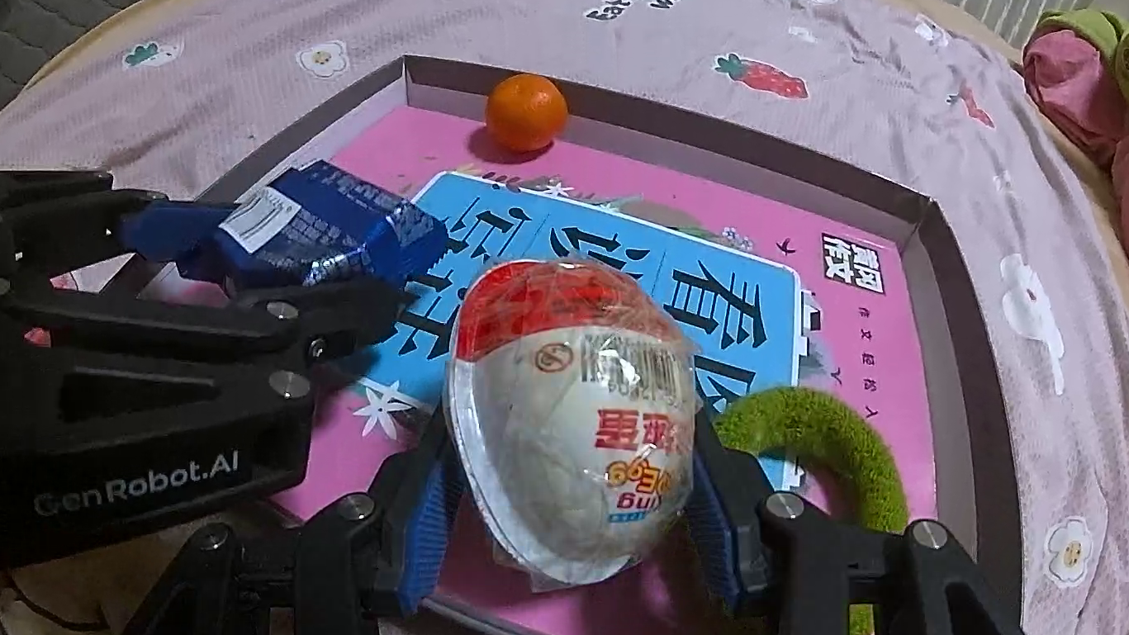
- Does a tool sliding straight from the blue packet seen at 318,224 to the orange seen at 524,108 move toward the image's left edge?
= no
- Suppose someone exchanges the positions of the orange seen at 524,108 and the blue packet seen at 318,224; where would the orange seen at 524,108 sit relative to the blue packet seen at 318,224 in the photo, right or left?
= left
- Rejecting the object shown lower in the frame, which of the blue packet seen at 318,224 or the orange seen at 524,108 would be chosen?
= the orange
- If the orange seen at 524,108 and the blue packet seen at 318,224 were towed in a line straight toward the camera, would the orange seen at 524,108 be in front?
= no
